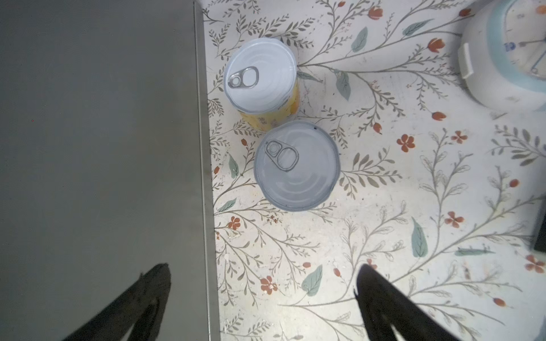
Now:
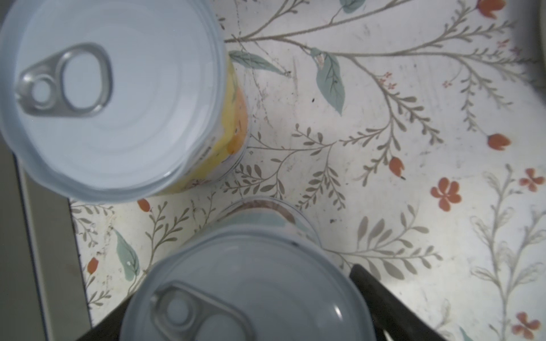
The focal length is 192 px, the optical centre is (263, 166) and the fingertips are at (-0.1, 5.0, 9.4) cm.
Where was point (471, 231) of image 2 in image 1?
[420, 163]
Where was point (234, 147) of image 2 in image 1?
[293, 109]
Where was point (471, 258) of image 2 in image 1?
[420, 178]
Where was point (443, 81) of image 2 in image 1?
[406, 84]
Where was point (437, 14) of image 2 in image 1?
[404, 51]
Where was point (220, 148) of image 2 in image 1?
[289, 105]
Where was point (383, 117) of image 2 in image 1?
[371, 102]
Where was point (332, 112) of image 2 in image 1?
[343, 99]
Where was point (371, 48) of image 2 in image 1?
[366, 68]
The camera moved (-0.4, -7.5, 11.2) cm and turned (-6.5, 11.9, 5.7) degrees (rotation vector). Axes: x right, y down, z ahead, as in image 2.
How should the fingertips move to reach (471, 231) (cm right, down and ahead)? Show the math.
Match in image 1: (420, 163)
Lens distortion: small
Without the rotation = (420, 163) rotated by (6.5, -11.9, -5.7) degrees = (362, 131)
Disparity in x = 362 − 471 = -109 px
Pixels from centre = 362 − 263 = 99 px
Depth = (focal length × move right − pixels from centre × move ahead) / disparity = (192 × (-0.4) − 99 × 11.2) / (-109) = (-76.8 − 1108.8) / (-109) = -1185.6 / (-109) = 10.9 cm
Right of the camera ≈ 11.9 cm
Down from the camera ≈ 3.5 cm
From the fingertips = (right, down, depth) − fingertips = (11.9, 3.5, 10.9) − (-0.1, 5.0, 9.4) = (12.0, -1.5, 1.5) cm
Between the fingers? no
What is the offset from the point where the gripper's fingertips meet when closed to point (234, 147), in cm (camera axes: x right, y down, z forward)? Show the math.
Match in image 1: (293, 109)
Lens distortion: small, but non-square pixels can throw off triangulation
Depth ≈ 9.2 cm
Right of the camera = (x − centre x) × depth / focal length = (234 − 263) × 9.2 / 192 = -1.4 cm
Down from the camera = (y − centre y) × depth / focal length = (147 − 166) × 9.2 / 192 = -0.9 cm
From the fingertips = (right, down, depth) − fingertips = (-1.4, -0.9, 9.2) − (-0.1, 5.0, 9.4) = (-1.3, -5.9, -0.2) cm
Between the fingers? no
